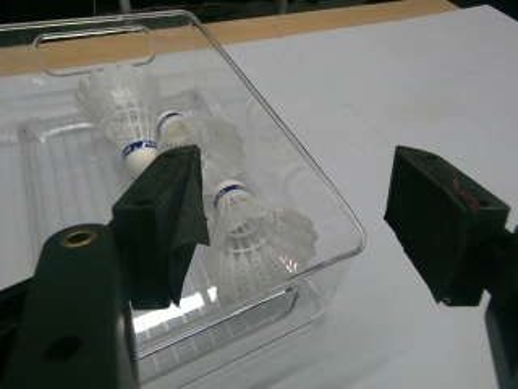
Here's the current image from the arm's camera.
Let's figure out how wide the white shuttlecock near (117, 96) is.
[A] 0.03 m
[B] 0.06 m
[B]

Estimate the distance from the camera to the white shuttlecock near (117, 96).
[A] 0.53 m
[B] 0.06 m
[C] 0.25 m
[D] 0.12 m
[C]

